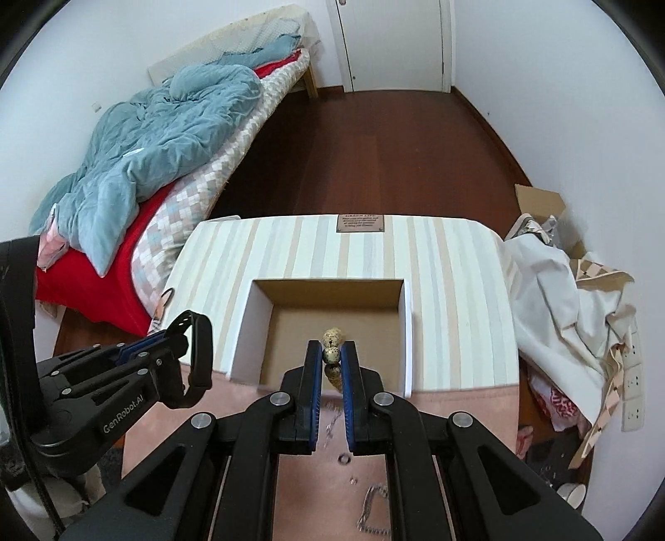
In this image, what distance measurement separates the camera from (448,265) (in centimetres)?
33.7

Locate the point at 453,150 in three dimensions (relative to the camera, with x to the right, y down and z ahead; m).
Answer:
(0.679, -0.732, 1.168)

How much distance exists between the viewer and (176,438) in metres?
0.054

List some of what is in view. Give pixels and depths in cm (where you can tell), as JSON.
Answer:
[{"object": "pink cloth", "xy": [485, 410], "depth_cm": 23.4}, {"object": "silver chain", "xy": [366, 508]}, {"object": "beige speckled bead bracelet", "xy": [333, 335]}, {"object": "wristband", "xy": [200, 350], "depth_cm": 15.5}, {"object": "small ring", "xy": [344, 459]}, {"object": "blue duvet", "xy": [158, 137]}]

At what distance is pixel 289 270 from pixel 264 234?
9.4 cm

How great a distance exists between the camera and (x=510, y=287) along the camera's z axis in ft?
1.291

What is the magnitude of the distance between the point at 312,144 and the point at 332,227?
3.952 feet

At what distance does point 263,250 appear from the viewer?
408 mm

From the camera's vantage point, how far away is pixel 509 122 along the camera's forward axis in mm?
919

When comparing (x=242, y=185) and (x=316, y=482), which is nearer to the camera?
(x=316, y=482)

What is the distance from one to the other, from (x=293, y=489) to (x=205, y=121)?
0.858 m

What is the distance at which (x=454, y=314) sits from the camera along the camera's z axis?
301 mm

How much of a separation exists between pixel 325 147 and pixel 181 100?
0.869 m

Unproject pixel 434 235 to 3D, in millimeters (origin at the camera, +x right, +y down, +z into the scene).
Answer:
(159, -71, 365)

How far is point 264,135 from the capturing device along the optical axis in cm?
154.7

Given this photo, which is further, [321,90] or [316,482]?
[321,90]

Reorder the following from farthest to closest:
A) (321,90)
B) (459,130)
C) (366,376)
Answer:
(321,90), (459,130), (366,376)

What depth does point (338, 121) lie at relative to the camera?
1.482 meters
